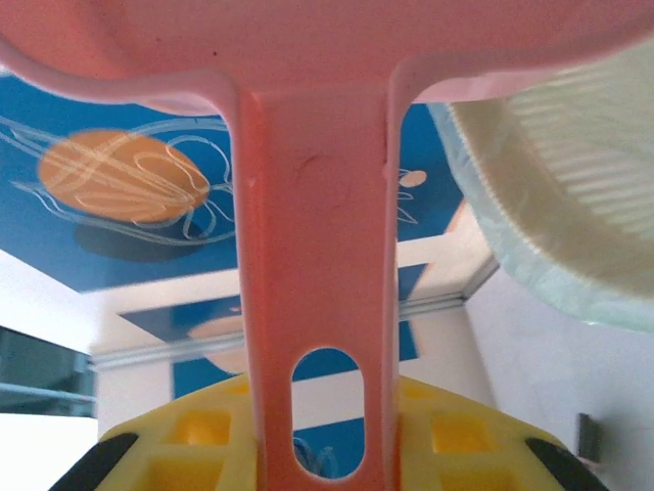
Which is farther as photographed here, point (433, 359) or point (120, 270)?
point (433, 359)

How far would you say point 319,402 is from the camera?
0.95 m

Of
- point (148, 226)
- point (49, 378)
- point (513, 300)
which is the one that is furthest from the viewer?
point (49, 378)

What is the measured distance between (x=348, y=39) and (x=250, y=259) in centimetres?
6.2

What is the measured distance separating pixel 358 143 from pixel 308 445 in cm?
96.7

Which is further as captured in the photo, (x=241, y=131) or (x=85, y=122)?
(x=85, y=122)

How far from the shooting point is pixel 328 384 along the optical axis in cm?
96.9

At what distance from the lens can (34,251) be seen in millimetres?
515

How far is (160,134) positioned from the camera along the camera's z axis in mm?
370

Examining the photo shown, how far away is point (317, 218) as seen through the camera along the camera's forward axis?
0.07 meters

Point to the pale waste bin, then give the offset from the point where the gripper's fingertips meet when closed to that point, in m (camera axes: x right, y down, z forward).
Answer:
(573, 205), offset (0.074, -0.046, 0.026)

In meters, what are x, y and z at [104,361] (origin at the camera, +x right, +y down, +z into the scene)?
(-0.540, 0.285, 0.977)

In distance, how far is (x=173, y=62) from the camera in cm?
9.9

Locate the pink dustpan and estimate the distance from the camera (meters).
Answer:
(316,234), 0.071 meters

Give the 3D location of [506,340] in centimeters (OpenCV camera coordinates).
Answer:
(36.2, 18.9, 79.7)

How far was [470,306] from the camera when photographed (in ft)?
3.12

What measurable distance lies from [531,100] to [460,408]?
0.12 m

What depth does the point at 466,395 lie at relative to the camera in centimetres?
94.5
